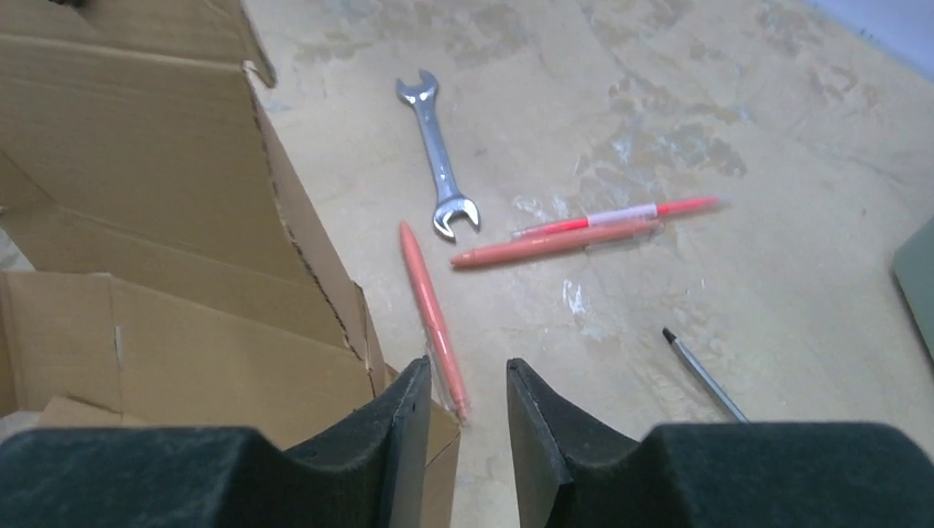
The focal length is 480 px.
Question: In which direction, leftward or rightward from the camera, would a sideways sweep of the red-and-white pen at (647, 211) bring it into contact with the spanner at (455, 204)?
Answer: leftward

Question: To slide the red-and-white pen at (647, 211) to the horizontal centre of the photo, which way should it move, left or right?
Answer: left

